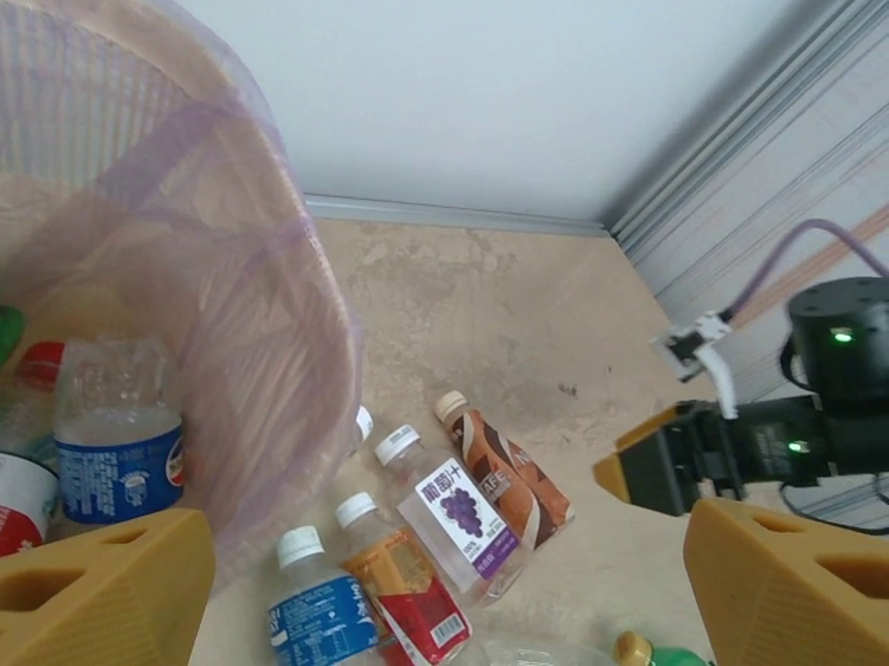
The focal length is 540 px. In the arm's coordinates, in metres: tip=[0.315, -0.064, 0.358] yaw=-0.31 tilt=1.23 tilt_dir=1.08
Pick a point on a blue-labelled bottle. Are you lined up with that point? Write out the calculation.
Blue-labelled bottle: pixel (120, 433)
Spot straight below the gripper: below the image
Offset right in the image ≈ -0.078 m
Offset up in the image ≈ 0.099 m
Image right, in the arm's axes = (cos(yaw), sin(yaw)) = (cos(-0.31), sin(-0.31)) = (0.952, -0.305)
Image up, in the arm's axes = (-sin(yaw), cos(yaw)) = (0.305, 0.952)
Move = offset right · image right + offset up · image up = -0.078 · (0.952, -0.305) + 0.099 · (0.305, 0.952) = (-0.044, 0.118) m
Target = tip + move = (0.315, -0.064) + (-0.044, 0.118) = (0.271, 0.054) m
Distance to move = √((-0.044)² + 0.118²) = 0.126 m
Lined up (within 0.02 m)? 0.126 ≥ 0.02, so no
